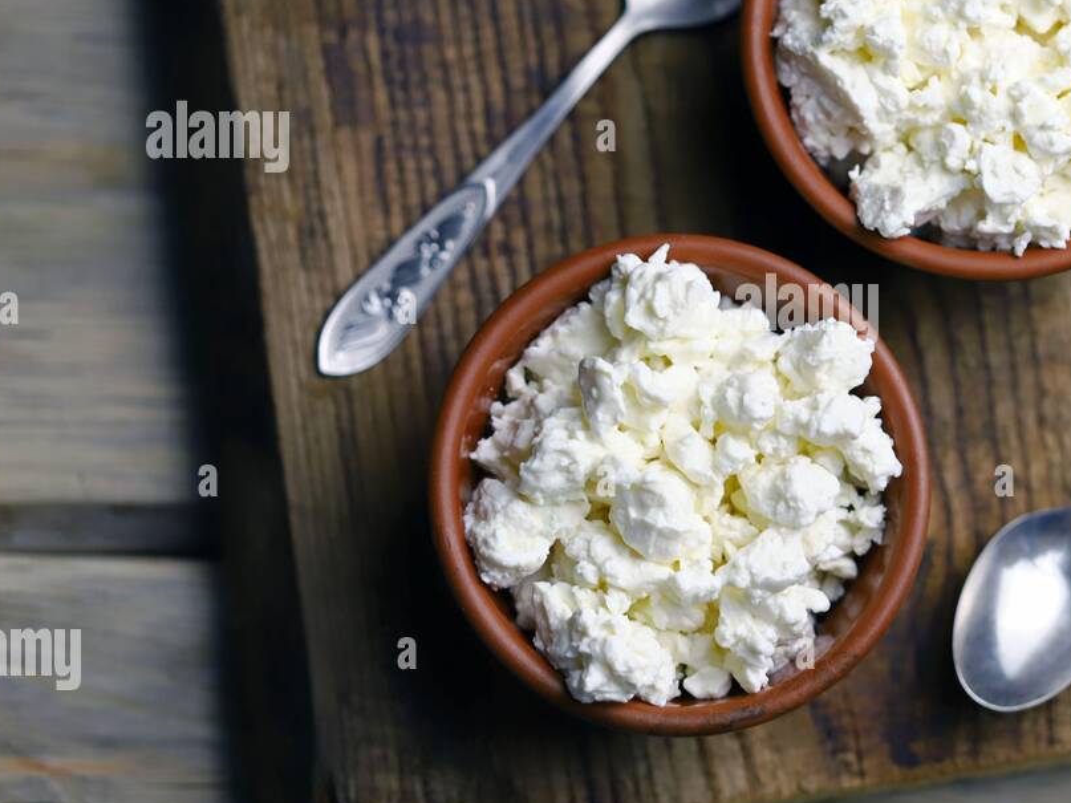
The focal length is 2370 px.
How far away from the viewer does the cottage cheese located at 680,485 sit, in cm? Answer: 42.7
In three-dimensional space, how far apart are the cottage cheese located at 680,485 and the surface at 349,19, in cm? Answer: 14.1
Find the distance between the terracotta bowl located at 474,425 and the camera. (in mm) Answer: 446
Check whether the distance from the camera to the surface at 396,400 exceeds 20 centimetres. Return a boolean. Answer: true
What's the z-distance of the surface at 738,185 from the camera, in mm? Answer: 496
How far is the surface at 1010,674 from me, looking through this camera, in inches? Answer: 19.3
